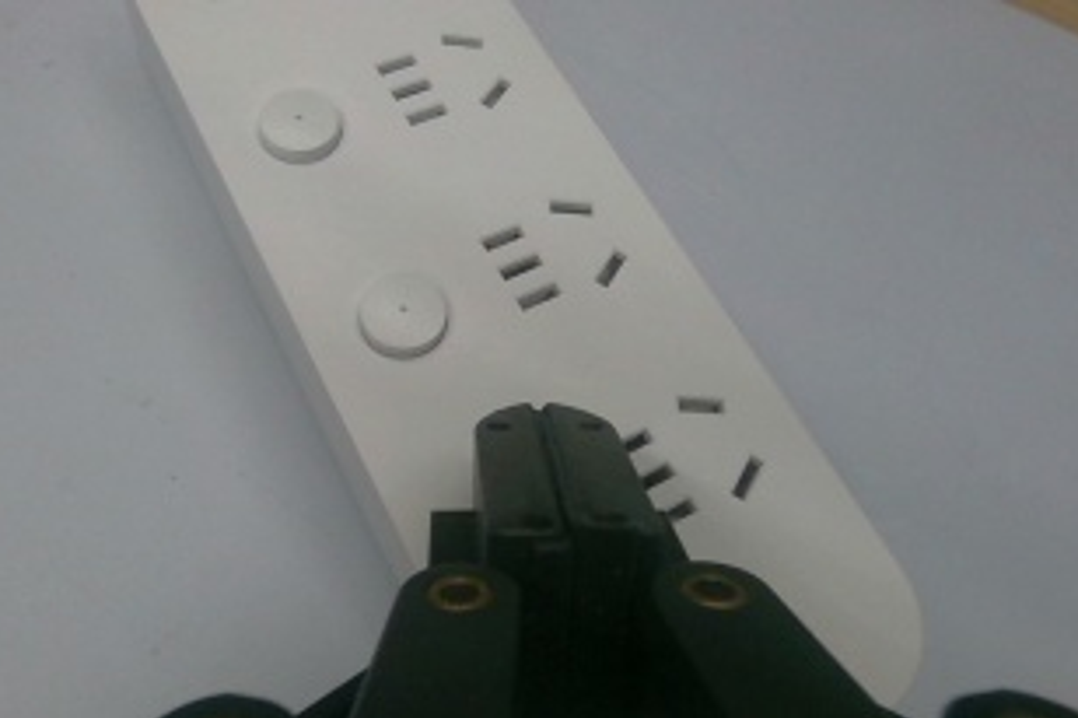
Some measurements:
Prompt: Coming at the round button at pixel (299,117) from the side opposite the power strip: is that the right or left in the camera image?
Response: left

Prompt: Going to the round button at pixel (299,117) after the power strip, would the gripper head left or right?
Response: left

